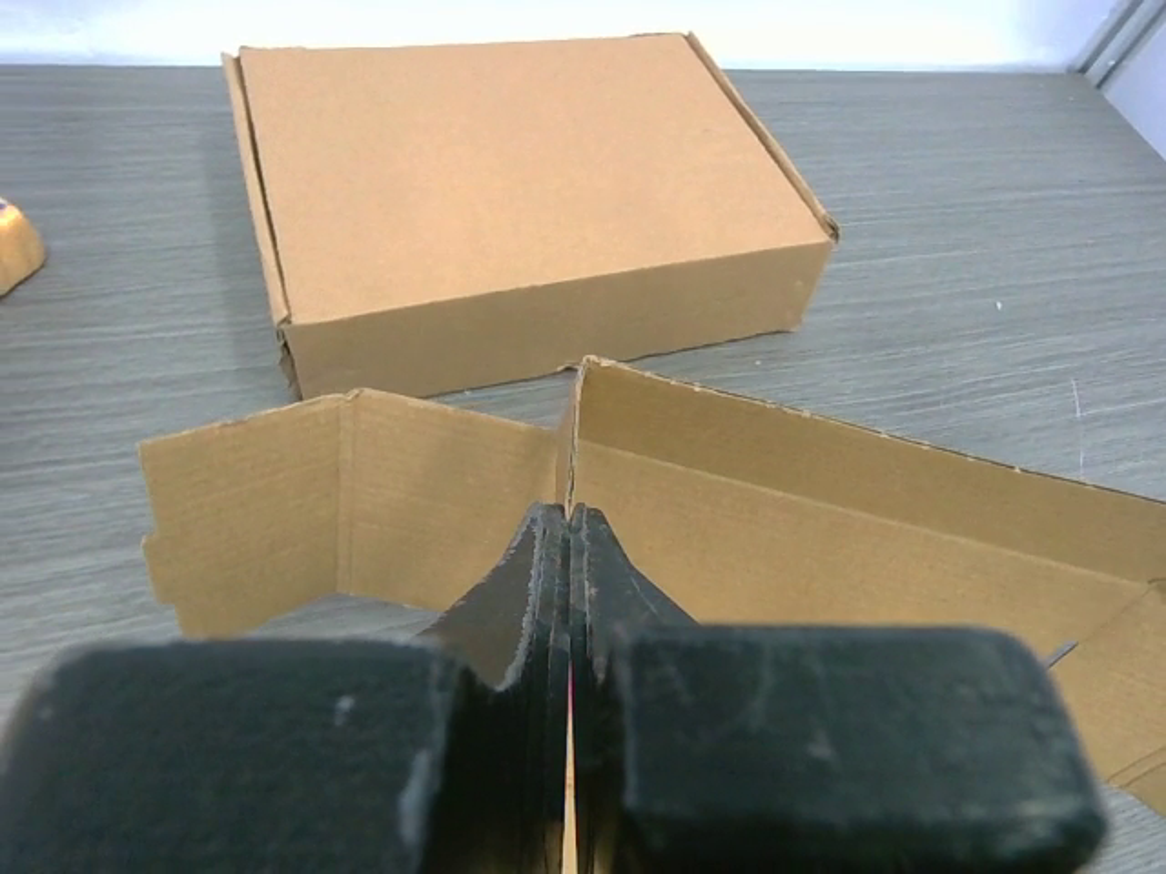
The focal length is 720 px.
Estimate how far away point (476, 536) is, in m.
0.225
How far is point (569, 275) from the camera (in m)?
0.305
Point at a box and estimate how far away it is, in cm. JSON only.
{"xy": [480, 213], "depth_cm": 31.6}
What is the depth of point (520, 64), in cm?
38.2
